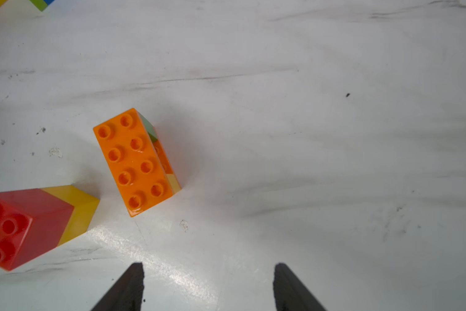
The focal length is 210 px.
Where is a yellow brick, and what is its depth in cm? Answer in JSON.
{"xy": [83, 202], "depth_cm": 17.4}
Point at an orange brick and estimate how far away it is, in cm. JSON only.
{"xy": [139, 165], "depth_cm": 13.8}
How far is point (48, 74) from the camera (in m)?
0.201
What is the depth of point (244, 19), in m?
0.212
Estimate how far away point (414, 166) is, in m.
0.207
